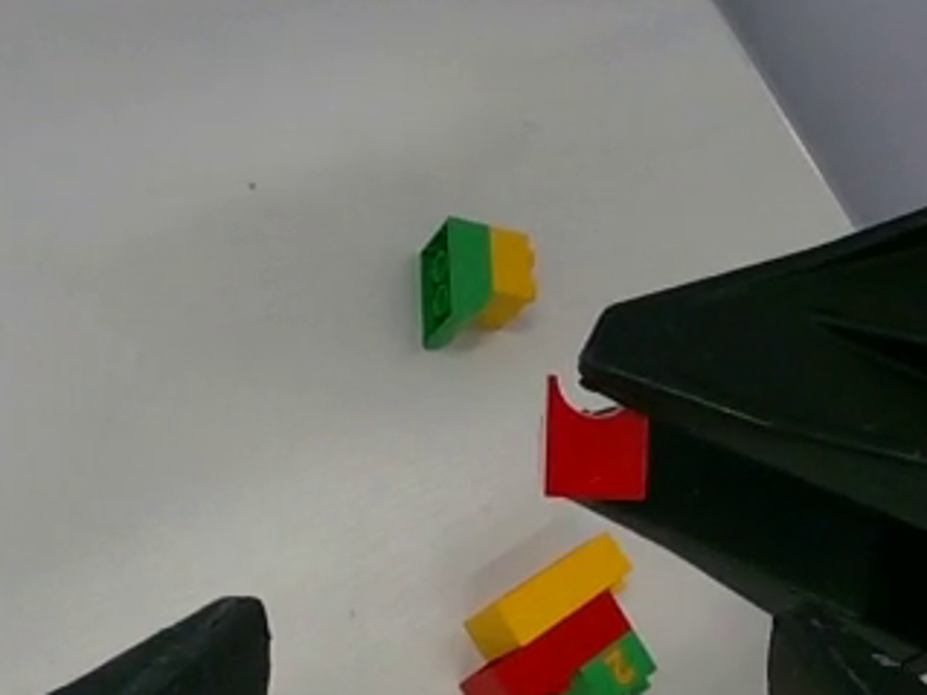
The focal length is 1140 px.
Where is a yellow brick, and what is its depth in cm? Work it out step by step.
Pixel: (509, 623)
Edges: (475, 644), (623, 552)
Apparent size = sqrt((623 - 475)**2 + (644 - 552)**2) = 174 px
Real size ~ 6.9 cm
Distance = focal length * real size / apparent size = 1140 * 6.9 / 174 = 45.2 cm
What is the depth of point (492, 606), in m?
0.428
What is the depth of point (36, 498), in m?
0.384
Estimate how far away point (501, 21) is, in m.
0.567
